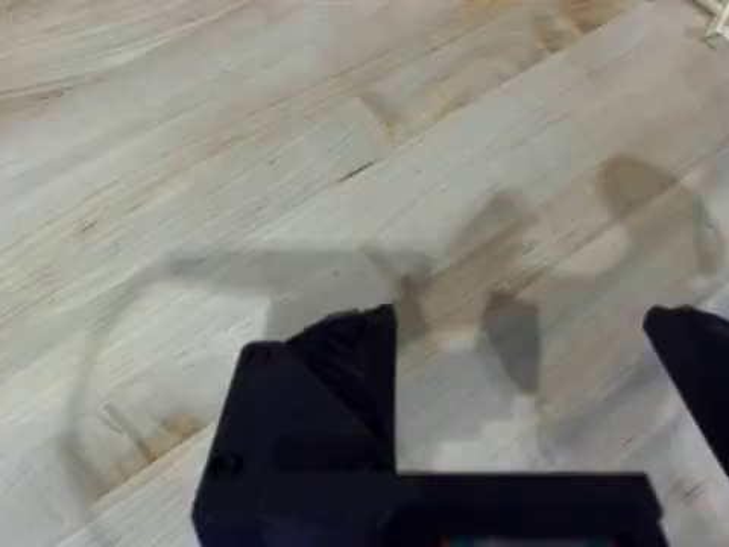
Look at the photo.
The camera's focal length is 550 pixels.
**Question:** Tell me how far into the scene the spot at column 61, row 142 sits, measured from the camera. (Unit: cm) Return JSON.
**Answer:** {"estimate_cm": 36.3}

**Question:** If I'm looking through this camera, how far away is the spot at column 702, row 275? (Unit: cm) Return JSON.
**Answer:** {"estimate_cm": 42.2}

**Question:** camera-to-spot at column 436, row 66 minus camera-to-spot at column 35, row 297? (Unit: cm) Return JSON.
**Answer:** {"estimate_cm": 5.5}

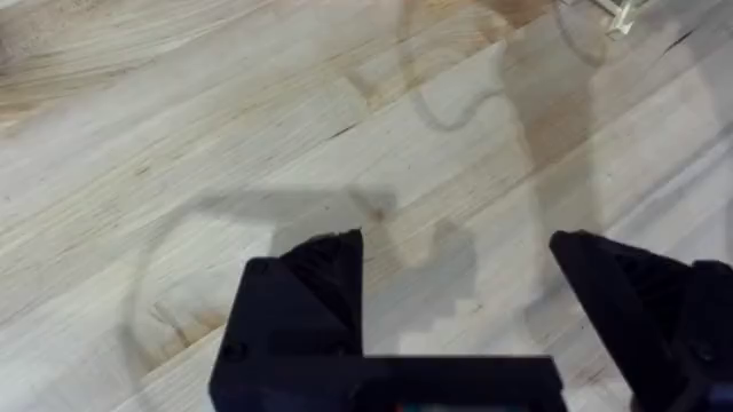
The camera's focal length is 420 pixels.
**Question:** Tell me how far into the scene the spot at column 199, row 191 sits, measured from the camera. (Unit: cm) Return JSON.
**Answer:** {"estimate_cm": 36.1}

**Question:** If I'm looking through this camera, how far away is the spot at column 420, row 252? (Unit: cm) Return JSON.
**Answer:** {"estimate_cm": 39.3}

